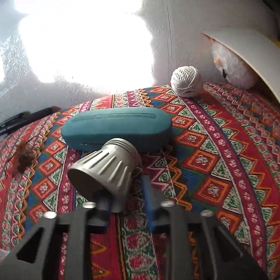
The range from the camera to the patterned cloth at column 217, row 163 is 14.0 cm.
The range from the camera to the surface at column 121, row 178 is 10.1 cm.
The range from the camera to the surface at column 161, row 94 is 26.3 cm.
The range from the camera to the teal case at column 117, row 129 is 14.6 cm.
